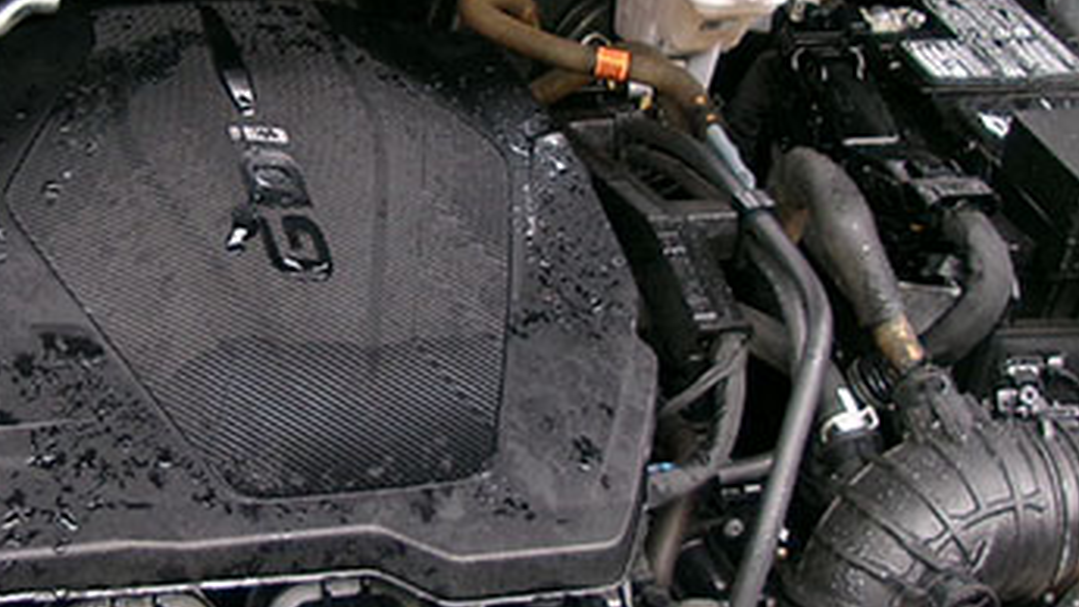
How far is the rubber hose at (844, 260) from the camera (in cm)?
127.8
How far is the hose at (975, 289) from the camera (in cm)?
130.8
